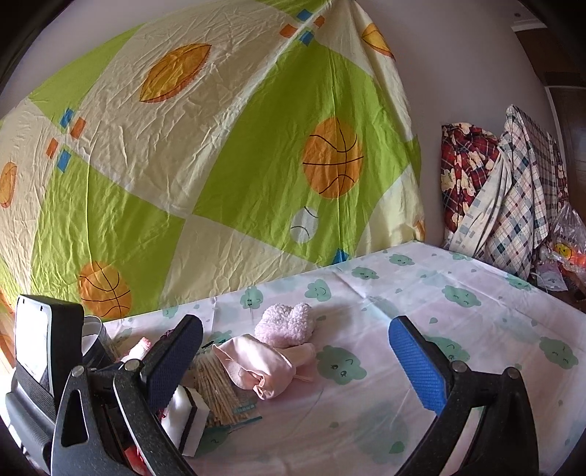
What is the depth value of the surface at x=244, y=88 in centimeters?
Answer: 32.5 centimetres
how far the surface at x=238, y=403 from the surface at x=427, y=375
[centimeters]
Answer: 18.6 centimetres
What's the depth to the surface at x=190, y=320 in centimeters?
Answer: 9.1 centimetres
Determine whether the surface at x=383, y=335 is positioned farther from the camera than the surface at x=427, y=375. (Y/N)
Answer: Y
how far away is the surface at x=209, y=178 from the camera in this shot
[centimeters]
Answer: 36.1 centimetres
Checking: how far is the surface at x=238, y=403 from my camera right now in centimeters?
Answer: 17.9 centimetres
